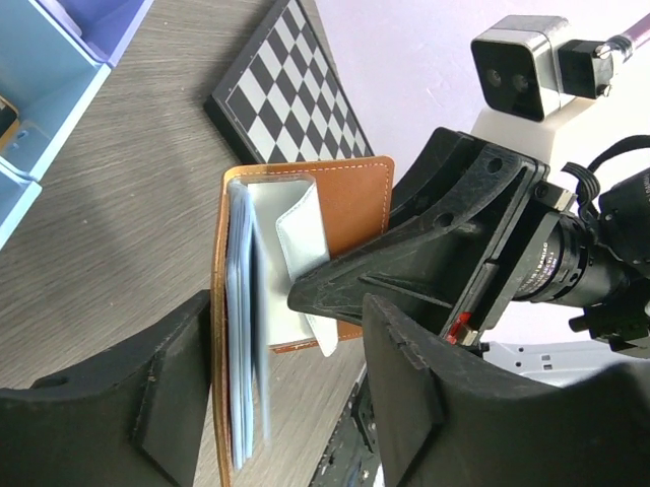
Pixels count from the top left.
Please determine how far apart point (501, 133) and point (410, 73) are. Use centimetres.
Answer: 56.1
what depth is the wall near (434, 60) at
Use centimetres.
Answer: 72.1
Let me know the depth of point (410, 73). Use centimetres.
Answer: 74.0
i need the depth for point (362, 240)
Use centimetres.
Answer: 20.8
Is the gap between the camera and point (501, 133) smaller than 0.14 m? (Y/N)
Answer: N.
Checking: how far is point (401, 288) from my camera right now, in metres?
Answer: 0.204
